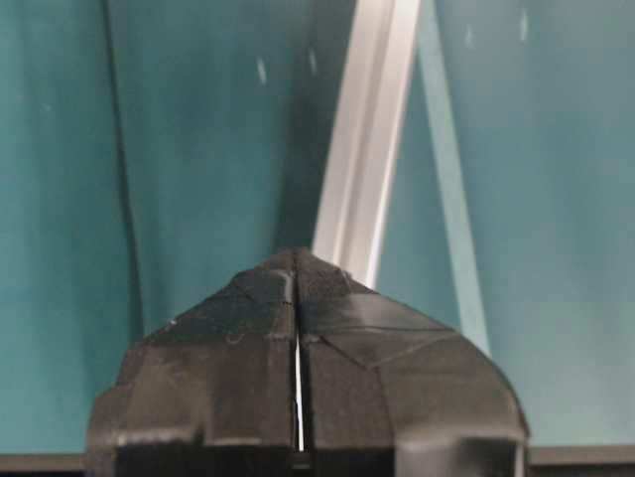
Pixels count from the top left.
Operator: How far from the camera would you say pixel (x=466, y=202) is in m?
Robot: 0.333 m
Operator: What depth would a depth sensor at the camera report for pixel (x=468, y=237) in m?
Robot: 0.331 m
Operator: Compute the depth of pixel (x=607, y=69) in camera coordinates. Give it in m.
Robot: 0.326 m
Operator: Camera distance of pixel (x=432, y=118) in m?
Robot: 0.338 m
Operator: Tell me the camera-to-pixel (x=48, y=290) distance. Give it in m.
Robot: 0.363 m
